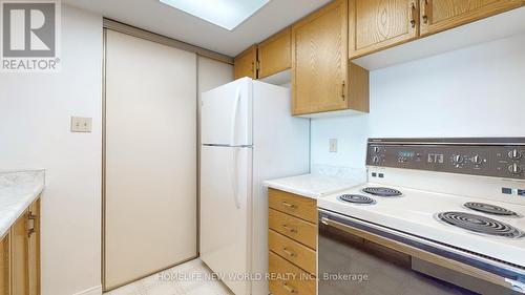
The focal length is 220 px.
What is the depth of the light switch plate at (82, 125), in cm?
160.5
